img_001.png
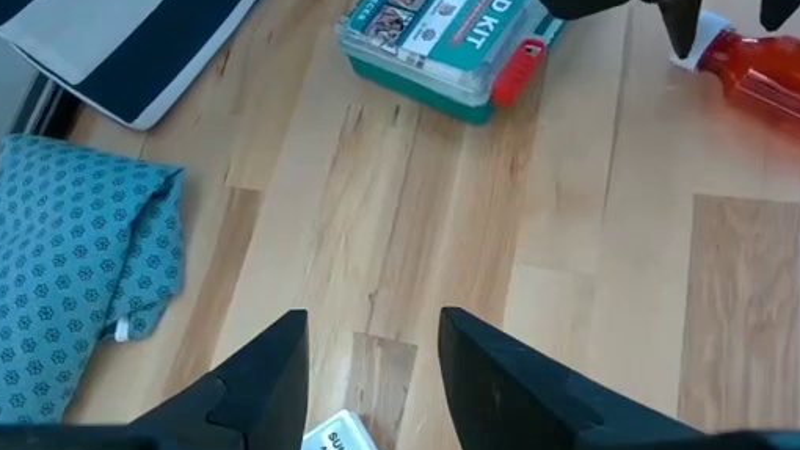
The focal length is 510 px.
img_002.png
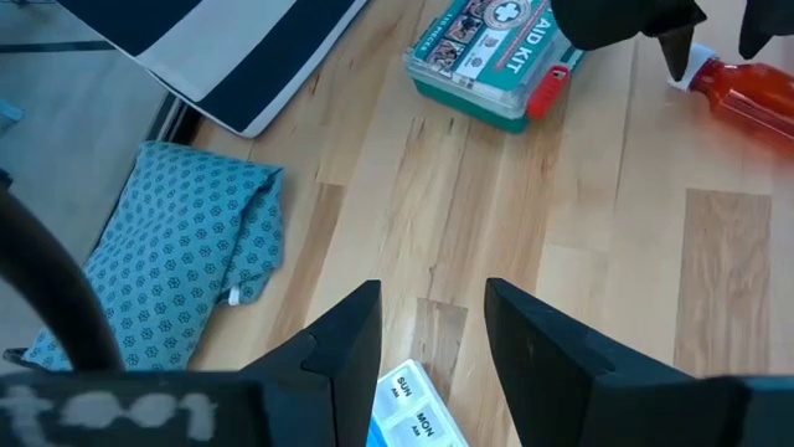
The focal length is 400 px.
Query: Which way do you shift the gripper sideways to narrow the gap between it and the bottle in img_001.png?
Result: right
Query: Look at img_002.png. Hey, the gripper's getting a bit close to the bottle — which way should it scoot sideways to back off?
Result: left
